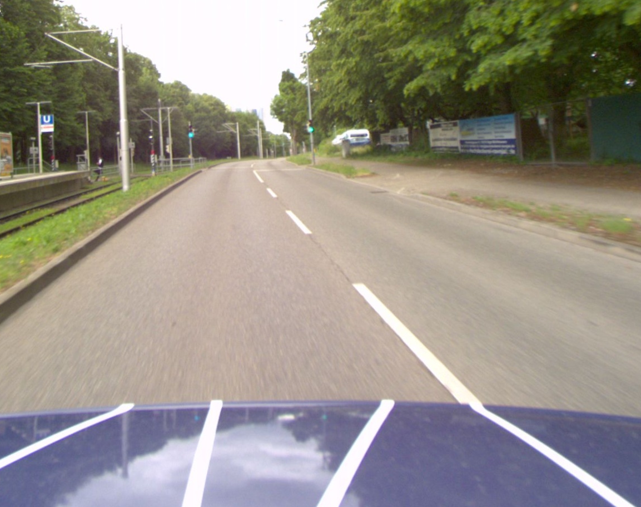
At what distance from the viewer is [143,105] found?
6260 centimetres

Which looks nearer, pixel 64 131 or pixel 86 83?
pixel 64 131

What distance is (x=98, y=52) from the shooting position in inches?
1975

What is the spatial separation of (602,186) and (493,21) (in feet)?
17.2

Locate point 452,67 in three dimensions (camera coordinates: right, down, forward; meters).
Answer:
(2.99, -4.36, 12.14)

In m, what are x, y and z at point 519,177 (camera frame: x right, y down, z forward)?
(5.99, -2.50, 17.36)

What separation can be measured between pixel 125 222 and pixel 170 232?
105 centimetres

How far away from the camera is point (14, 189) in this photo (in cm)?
1709

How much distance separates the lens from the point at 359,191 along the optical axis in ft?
56.6

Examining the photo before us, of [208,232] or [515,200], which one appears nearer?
[208,232]

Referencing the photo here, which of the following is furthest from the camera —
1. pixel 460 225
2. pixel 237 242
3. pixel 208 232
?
pixel 460 225

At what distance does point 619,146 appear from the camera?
1548 centimetres

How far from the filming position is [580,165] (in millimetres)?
17492

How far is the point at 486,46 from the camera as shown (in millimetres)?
10741

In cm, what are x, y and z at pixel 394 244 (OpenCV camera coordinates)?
(107, -19, 859)

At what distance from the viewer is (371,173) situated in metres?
23.3

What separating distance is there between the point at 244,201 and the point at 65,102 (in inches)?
1405

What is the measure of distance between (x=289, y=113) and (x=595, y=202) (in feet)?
161

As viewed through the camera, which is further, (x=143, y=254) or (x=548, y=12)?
(x=548, y=12)

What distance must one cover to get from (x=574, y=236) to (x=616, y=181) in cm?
657

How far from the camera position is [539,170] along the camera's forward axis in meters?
18.8

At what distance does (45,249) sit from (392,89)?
16.2 meters

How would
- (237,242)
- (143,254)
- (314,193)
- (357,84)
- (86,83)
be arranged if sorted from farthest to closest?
(86,83)
(357,84)
(314,193)
(237,242)
(143,254)
